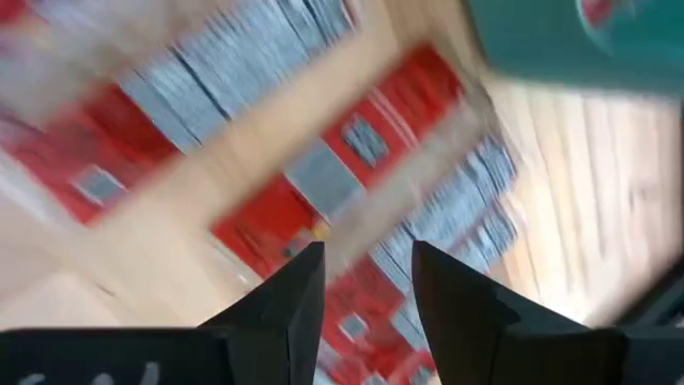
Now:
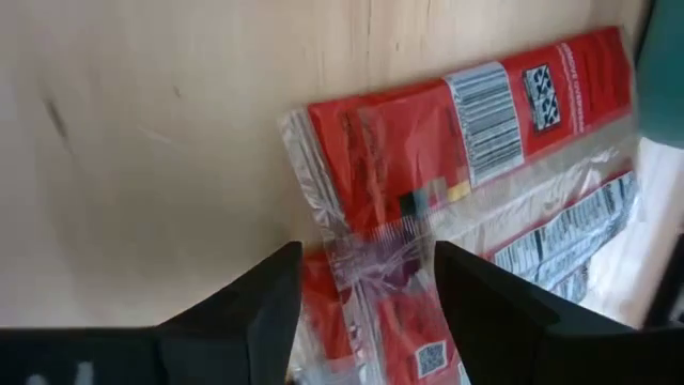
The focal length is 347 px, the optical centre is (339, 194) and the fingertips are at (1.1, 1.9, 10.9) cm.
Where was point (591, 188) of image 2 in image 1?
[448, 170]
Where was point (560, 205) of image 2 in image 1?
[417, 199]
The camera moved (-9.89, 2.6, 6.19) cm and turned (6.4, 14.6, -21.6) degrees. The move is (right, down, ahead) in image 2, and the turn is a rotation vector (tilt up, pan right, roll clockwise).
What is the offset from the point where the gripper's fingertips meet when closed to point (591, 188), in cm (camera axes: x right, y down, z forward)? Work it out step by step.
In image 1: (448, 170)
Lens distortion: small
Without the rotation = (448, 170) rotated by (-6.4, -14.6, 21.6) degrees = (352, 232)
Disparity in x = 352 - 591 = -239 px
Pixels from centre = 352 - 339 = 13 px
Depth = (focal length * move right - pixels from centre * move ahead) / disparity = (347 * (-9.89) - 13 * 6.19) / (-239) = (-3431.83 - 80.47) / (-239) = -3512.3 / (-239) = 14.7 cm
Right of the camera = (x - centre x) * depth / focal length = (591 - 339) * 14.7 / 347 = 10.7 cm
Down from the camera = (y - centre y) * depth / focal length = (188 - 194) * 14.7 / 347 = -0.3 cm
From the fingertips = (right, down, depth) - fingertips = (10.7, -0.3, 14.7) - (1.1, 1.9, 10.9) = (9.6, -2.2, 3.8) cm
Would the fingertips close on that exact spot? no
